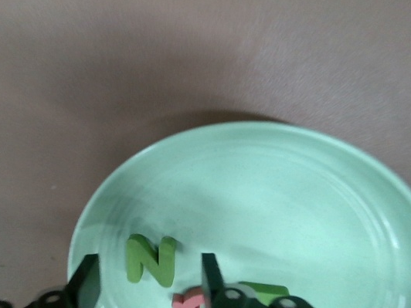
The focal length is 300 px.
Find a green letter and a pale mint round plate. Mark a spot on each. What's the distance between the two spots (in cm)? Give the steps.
Green letter: at (150, 260), depth ≈ 18.1 cm
Pale mint round plate: at (291, 205), depth ≈ 16.5 cm
Offset in the image plane ≈ 8.7 cm
Depth offset = 18.1 - 16.5 = 1.6 cm
Distance = √(offset in the image plane² + depth offset²) = √(8.7² + 1.6²) = 8.8 cm
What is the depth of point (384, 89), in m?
0.148
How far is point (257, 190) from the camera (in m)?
0.166
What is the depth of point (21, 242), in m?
0.206
